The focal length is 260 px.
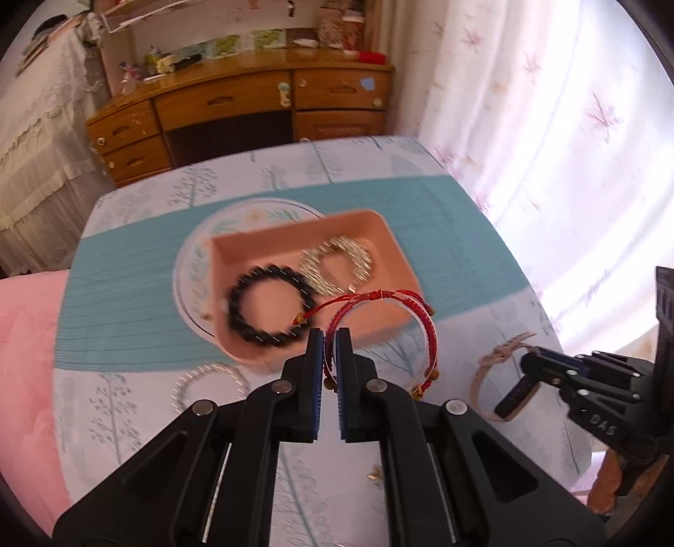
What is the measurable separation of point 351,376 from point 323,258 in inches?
8.06

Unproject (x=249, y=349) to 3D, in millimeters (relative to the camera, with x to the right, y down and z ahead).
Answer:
(-73, 77, 218)

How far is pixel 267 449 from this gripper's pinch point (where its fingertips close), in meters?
0.083

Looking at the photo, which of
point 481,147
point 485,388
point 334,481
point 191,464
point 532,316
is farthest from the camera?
point 481,147

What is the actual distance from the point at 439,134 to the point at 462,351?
1.924 feet

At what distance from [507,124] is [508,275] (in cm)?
31.5

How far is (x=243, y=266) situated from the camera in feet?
0.897

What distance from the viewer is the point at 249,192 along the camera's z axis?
349 mm

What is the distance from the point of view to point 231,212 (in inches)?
12.81

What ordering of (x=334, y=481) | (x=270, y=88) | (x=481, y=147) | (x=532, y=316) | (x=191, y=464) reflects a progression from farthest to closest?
(x=270, y=88) > (x=481, y=147) > (x=532, y=316) > (x=334, y=481) > (x=191, y=464)

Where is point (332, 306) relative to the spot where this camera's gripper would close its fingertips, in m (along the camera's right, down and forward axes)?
(0.002, 0.006, 0.119)

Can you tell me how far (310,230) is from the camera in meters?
0.268

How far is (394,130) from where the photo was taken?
2.677 feet

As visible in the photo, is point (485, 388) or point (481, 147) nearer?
point (485, 388)

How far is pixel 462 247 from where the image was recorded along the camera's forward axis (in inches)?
12.03

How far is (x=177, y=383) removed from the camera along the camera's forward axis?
19.8 cm

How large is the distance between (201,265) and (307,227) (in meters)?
0.133

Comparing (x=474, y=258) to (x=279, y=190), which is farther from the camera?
(x=279, y=190)

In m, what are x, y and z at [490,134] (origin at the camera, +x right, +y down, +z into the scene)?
(0.323, -0.264, 0.403)

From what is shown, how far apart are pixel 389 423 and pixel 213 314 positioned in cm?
17.1

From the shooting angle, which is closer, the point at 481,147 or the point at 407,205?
the point at 407,205

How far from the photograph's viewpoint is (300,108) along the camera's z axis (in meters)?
0.772

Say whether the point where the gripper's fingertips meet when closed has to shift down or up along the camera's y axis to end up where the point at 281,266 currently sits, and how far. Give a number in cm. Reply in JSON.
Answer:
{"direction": "up", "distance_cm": 3.3}

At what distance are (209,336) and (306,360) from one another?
179mm

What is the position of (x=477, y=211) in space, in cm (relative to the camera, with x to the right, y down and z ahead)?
(22.6, -8.3, 34.9)

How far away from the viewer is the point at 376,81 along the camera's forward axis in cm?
71.5

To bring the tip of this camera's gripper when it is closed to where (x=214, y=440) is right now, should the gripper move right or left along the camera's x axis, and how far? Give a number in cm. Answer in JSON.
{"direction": "left", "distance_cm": 3.1}
